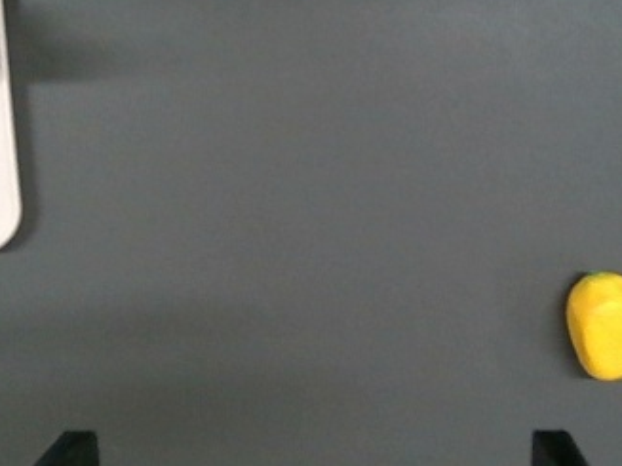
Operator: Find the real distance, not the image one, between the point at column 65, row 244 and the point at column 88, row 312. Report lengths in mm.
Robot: approximately 54 millimetres
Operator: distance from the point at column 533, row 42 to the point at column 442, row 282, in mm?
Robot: approximately 187 millimetres
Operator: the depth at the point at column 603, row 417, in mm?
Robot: approximately 558 millimetres
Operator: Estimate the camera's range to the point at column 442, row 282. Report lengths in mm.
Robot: approximately 545 millimetres
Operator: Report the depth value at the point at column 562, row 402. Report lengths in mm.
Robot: approximately 557 millimetres
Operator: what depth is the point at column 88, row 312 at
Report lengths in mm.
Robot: approximately 564 millimetres
